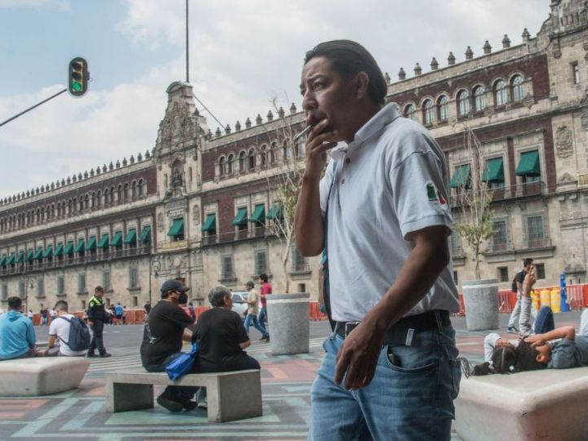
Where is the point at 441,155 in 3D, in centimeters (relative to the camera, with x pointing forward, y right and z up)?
(216, 43, 19)

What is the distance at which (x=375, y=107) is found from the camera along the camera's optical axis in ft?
7.67

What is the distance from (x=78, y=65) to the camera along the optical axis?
15389 mm

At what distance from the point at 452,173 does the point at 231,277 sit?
15817mm

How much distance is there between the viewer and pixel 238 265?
4431 cm

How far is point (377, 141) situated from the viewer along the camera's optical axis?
87.6 inches

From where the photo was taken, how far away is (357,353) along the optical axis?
2.00 meters

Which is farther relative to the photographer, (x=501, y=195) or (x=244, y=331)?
(x=501, y=195)

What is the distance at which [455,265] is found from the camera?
113ft

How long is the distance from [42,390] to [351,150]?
7.01m

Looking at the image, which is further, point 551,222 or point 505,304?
point 551,222

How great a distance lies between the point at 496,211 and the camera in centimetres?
3329

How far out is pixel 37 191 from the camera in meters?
65.0

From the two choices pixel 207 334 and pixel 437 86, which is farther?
pixel 437 86

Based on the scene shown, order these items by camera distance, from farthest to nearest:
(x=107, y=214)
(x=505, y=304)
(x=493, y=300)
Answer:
(x=107, y=214) > (x=505, y=304) > (x=493, y=300)

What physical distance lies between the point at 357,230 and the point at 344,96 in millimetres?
434

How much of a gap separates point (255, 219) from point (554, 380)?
129 feet

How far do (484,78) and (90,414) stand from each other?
3013cm

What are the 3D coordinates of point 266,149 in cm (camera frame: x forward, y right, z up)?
(4350, -163, 424)

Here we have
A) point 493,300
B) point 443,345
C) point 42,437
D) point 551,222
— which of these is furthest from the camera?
point 551,222

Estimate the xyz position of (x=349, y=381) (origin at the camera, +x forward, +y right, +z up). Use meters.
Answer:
(2.04, 0.15, -0.45)

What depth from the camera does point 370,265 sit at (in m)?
2.15

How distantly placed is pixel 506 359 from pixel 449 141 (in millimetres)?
31626
